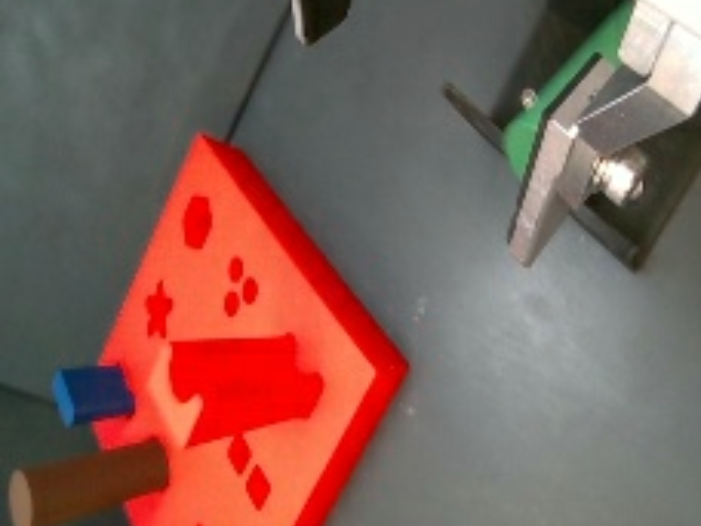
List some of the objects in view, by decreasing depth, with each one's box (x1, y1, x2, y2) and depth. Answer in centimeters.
- blue peg: [52, 366, 135, 428], 39.8 cm
- red block: [169, 335, 323, 446], 27.5 cm

